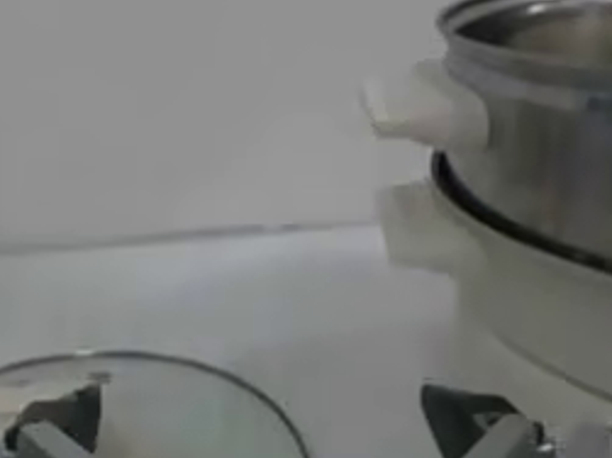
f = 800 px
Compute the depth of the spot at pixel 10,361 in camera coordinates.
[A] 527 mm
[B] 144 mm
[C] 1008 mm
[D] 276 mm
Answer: [A] 527 mm
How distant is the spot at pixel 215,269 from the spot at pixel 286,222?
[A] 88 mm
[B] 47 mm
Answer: [A] 88 mm
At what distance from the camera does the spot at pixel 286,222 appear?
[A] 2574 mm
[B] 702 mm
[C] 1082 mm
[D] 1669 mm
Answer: [B] 702 mm
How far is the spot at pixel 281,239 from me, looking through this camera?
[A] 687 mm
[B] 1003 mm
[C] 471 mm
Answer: [A] 687 mm
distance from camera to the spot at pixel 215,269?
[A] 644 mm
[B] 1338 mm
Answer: [A] 644 mm
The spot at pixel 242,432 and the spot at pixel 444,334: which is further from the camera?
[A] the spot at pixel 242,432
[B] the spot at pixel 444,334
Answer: [B] the spot at pixel 444,334
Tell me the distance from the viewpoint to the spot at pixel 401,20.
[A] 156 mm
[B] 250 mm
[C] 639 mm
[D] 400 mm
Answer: [C] 639 mm
